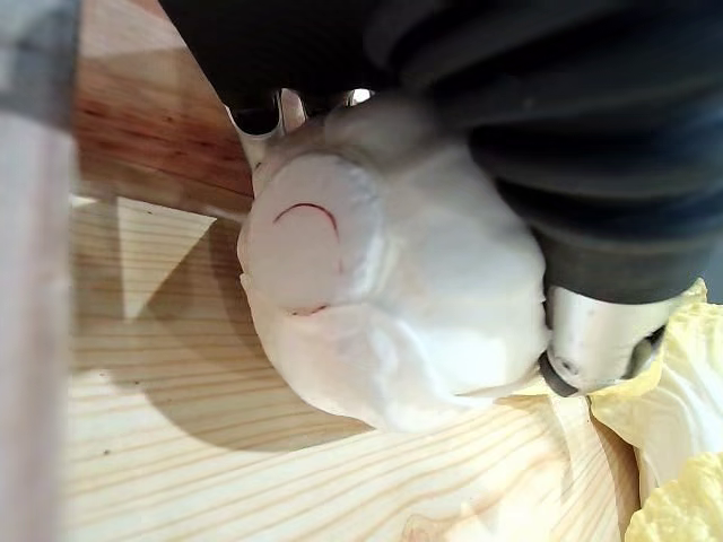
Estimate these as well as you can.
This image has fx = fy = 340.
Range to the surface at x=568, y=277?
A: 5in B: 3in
B
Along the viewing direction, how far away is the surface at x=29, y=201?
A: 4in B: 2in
A
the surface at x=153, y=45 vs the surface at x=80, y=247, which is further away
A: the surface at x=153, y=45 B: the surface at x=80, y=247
A
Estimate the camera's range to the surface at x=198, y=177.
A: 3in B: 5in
B
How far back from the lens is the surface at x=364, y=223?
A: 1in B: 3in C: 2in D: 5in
B
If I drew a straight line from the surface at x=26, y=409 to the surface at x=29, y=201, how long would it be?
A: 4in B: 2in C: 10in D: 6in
B
